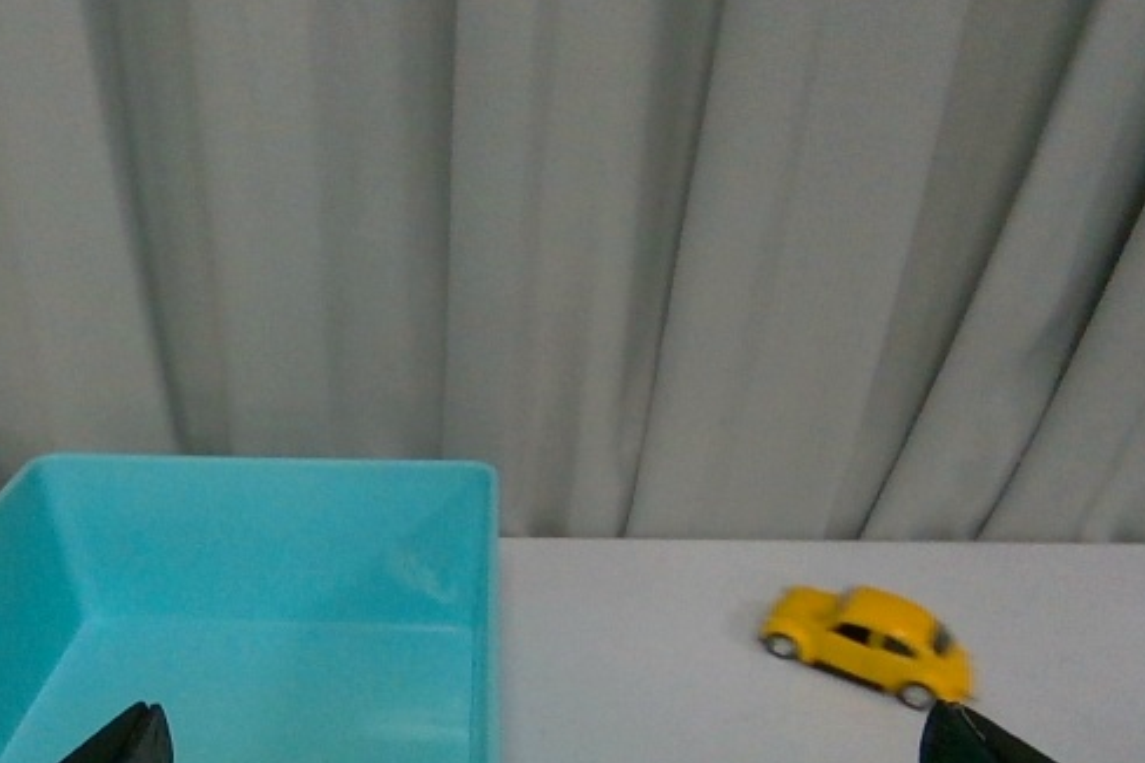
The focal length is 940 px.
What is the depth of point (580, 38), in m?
0.439
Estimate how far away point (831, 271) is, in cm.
49.3
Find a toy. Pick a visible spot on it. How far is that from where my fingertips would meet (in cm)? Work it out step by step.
Where the fingertips would meet: at (529, 711), depth ≈ 10.2 cm
Toy: at (866, 642), depth ≈ 48.0 cm
Forward = object depth - fingertip depth = 48.0 - 10.2 = 37.8 cm
Right of the fingertips ≈ 20.7 cm
Down from the fingertips ≈ 4.5 cm
Total distance = sqrt(forward^2 + right^2 + down^2) = sqrt(37.8^2 + 20.7^2 + 4.5^2) = 43.3 cm
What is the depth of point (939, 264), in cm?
50.9
